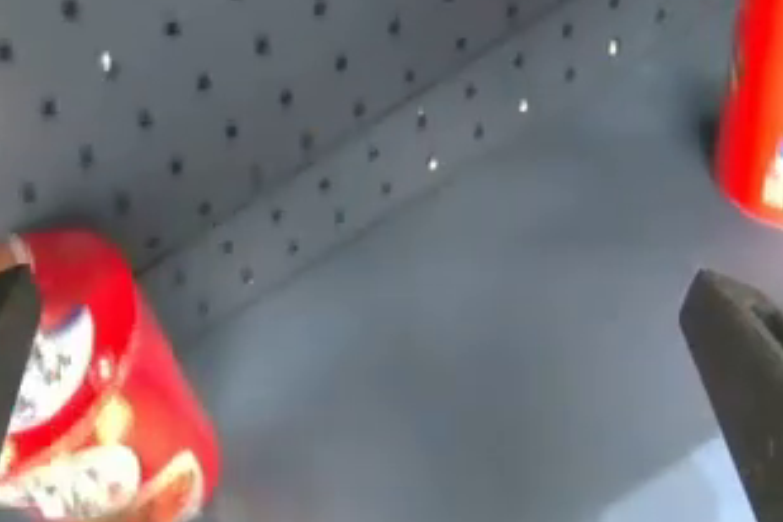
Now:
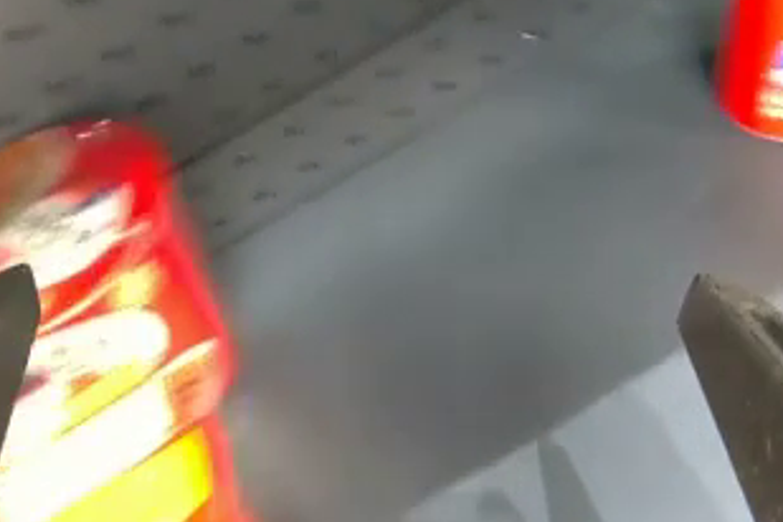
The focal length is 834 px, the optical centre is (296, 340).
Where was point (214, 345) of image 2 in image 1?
[194, 451]
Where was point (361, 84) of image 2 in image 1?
[347, 165]
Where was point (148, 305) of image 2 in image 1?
[122, 439]
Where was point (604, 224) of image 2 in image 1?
[599, 314]
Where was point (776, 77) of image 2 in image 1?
[779, 167]
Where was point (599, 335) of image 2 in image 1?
[595, 439]
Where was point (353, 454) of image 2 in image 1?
out of view
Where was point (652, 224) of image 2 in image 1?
[649, 315]
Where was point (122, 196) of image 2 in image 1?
[95, 321]
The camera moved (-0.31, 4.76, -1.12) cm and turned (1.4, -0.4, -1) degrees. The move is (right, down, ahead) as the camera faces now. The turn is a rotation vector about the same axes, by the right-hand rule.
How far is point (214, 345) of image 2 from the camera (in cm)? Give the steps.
Same point in image 1: (194, 451)
Lens distortion: small
With the camera's turn undone = (194, 451) rotated by (-1.4, 0.4, 1) degrees = (197, 470)
Parallax in y = 470 - 345 = 125 px
Pixels from centre = 470 - 340 = 130 px
Depth = (focal length * move down - pixels from centre * move ahead) / parallax = (834 * 4.76 - 130 * (-1.12)) / 125 = (3969.84 - (-145.6)) / 125 = 4115.44 / 125 = 32.9 cm
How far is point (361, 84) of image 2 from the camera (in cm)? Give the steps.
Same point in image 1: (347, 165)
Lens distortion: small
With the camera's turn undone = (347, 165) rotated by (-1.4, 0.4, 1) degrees = (355, 187)
Parallax in y = 187 - 84 = 103 px
Pixels from centre = 187 - 340 = -153 px
Depth = (focal length * move down - pixels from centre * move ahead) / parallax = (834 * 4.76 - (-153) * (-1.12)) / 103 = (3969.84 - 171.36) / 103 = 3798.48 / 103 = 36.9 cm
